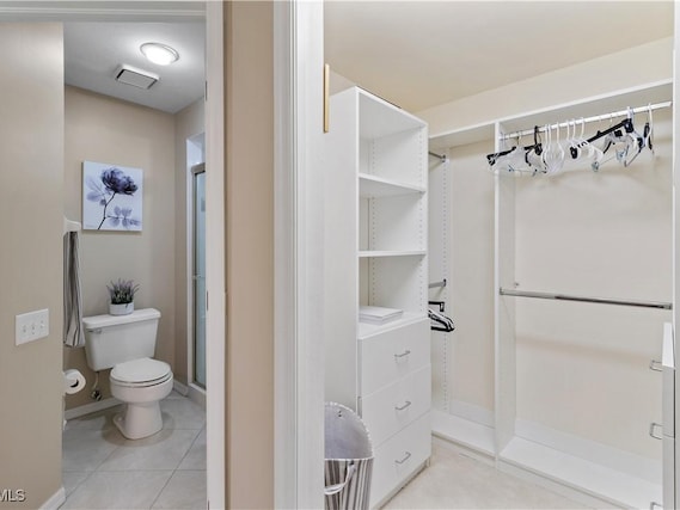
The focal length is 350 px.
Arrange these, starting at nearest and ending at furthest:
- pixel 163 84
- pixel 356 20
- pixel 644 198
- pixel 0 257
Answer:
pixel 0 257
pixel 356 20
pixel 644 198
pixel 163 84

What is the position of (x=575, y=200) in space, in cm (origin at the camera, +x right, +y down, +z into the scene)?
(140, -33, 215)

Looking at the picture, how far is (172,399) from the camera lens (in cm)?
292

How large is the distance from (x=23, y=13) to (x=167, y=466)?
2.28m

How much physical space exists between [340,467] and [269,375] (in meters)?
0.62

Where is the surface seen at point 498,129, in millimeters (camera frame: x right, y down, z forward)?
(939, -745, 2109)

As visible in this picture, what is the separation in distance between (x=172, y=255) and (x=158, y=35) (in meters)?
1.76

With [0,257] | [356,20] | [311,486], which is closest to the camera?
[311,486]

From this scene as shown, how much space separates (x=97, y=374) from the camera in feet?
8.65

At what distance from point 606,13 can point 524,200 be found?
3.32 ft

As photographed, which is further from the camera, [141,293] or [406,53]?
[141,293]

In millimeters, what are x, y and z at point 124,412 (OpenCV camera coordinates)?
(-1584, 1159, 2484)

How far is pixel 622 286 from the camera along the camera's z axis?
2.01 m

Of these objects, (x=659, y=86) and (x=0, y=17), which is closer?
(x=0, y=17)

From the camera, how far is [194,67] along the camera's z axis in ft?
7.54

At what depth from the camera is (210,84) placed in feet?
3.37

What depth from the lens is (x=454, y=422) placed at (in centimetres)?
249

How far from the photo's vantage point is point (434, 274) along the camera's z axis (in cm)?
264

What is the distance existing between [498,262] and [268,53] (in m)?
1.75

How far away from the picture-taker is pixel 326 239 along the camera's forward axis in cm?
175

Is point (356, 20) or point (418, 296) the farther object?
point (418, 296)

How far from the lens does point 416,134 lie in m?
2.11

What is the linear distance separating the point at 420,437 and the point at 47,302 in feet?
6.70
